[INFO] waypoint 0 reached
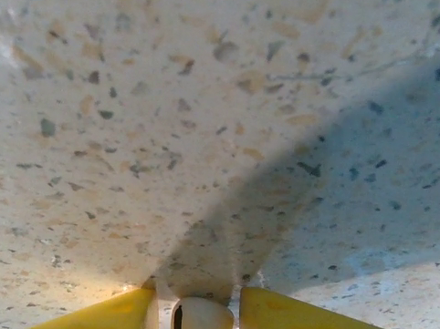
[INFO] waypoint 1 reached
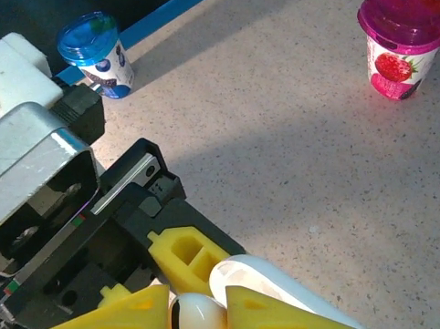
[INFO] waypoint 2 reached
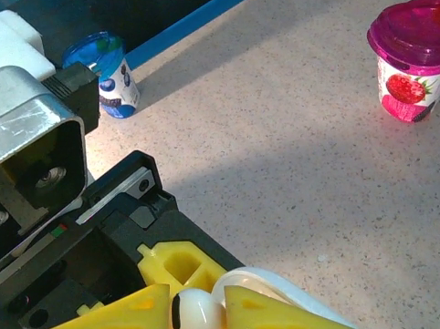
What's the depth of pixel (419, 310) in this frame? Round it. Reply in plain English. I'd say 32 cm.
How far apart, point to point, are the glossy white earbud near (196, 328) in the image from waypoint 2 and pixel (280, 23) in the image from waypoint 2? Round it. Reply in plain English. Somewhere around 60 cm.
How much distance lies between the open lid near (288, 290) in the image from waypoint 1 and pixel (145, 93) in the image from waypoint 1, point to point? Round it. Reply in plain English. Looks like 50 cm.
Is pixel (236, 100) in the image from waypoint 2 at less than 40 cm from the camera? no
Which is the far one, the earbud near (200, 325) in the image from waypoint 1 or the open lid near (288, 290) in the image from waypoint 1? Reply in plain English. The farther one is the open lid.
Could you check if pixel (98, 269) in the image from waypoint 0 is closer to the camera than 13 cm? yes
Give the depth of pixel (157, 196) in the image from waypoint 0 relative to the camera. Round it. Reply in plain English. It's roughly 6 cm from the lens.
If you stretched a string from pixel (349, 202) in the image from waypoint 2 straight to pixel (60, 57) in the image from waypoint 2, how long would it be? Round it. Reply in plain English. They're about 54 cm apart.
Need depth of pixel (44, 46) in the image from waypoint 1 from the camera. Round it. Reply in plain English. The camera is 62 cm from pixel (44, 46) in the image from waypoint 1.
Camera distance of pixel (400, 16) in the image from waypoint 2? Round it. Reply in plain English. Looks like 37 cm.
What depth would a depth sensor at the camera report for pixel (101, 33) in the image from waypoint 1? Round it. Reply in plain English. 49 cm.
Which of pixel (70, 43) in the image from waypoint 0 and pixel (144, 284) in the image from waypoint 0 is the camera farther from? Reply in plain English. It's pixel (144, 284) in the image from waypoint 0.
